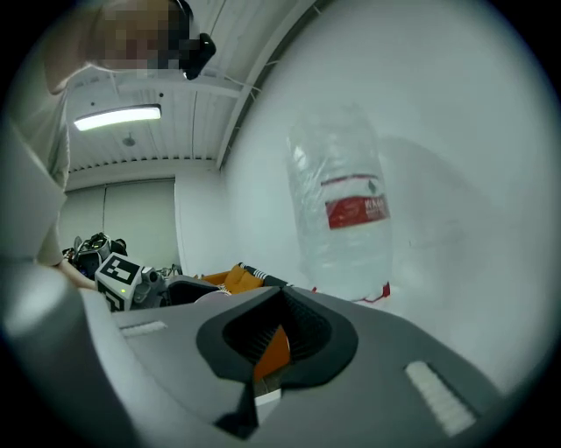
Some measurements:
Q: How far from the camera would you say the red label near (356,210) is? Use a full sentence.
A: Measured from the camera, the red label near (356,210) is 0.235 meters away.
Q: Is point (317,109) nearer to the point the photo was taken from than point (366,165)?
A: No
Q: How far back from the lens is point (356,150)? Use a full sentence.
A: Point (356,150) appears at a camera distance of 0.243 meters.
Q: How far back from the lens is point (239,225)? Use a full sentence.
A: Relative to the camera, point (239,225) sits at a depth of 1.980 meters.
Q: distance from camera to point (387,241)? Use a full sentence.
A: The camera sees point (387,241) at a depth of 0.245 meters.
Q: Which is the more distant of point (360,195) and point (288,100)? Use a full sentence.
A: Of point (360,195) and point (288,100), the one with the larger depth is point (288,100).
